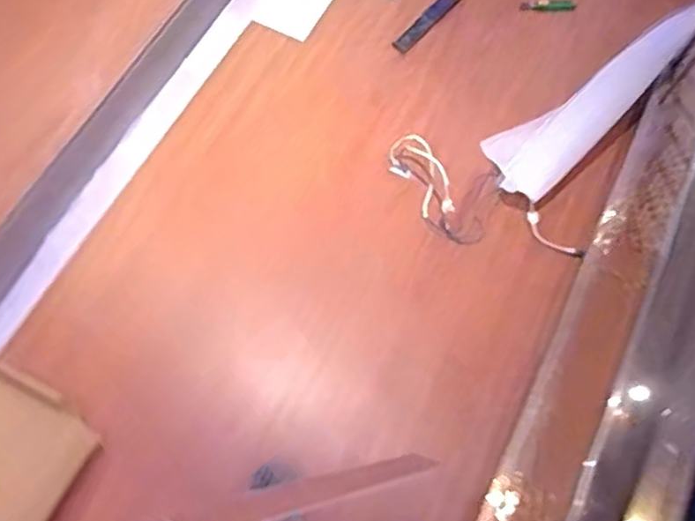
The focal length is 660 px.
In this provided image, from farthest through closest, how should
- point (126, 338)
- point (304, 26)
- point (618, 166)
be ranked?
1. point (304, 26)
2. point (618, 166)
3. point (126, 338)

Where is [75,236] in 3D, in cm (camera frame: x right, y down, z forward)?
(-71.3, -6.2, 168.8)

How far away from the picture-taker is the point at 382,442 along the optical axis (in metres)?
1.478

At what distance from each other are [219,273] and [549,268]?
33.04 inches

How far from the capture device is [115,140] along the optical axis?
1.748 m

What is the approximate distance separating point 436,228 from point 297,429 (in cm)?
63.7

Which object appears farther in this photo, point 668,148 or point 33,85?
point 33,85

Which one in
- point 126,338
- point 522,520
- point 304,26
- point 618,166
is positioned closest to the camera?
point 522,520

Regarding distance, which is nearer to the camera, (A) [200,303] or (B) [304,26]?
(A) [200,303]

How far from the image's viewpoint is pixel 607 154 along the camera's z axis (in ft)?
5.792

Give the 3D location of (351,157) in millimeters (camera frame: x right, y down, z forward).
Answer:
(9, -287, 1826)

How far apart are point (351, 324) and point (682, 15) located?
1.125 m

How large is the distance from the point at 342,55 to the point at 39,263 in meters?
1.030

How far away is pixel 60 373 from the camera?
5.020 ft

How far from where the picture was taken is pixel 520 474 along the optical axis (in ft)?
4.727

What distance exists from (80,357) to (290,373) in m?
0.507

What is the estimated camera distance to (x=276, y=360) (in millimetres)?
1600

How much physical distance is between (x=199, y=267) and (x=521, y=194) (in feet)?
2.831

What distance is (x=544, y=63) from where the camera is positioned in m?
1.995

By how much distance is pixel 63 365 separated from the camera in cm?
154.2

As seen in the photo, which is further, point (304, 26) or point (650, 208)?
point (304, 26)

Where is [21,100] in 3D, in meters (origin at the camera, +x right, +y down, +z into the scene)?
(-0.846, -0.414, 1.662)

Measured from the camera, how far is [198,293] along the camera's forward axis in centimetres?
165.8
